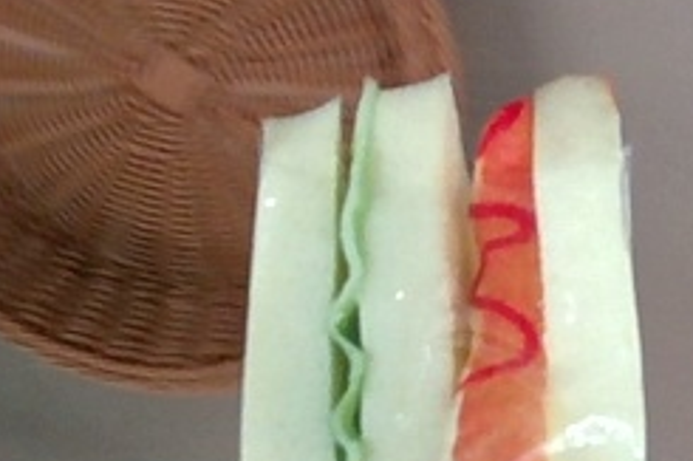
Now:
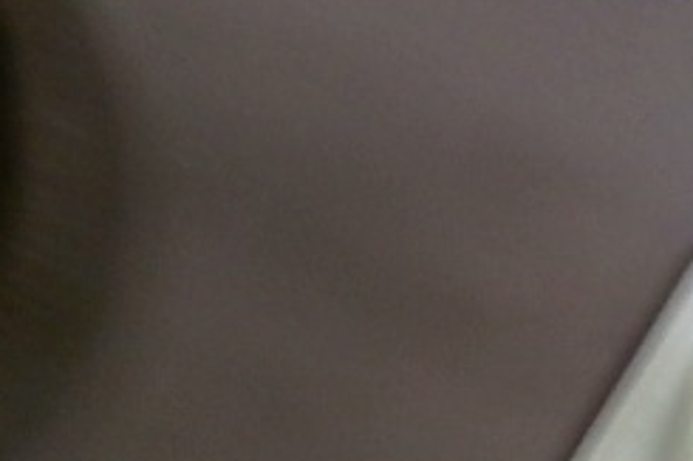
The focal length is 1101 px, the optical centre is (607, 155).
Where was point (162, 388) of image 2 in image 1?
hidden
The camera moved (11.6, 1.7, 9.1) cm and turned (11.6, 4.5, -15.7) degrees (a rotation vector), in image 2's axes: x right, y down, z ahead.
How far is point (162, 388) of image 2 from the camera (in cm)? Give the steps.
Same point in image 1: hidden, so can't triangulate
Estimated depth ≈ 43.3 cm
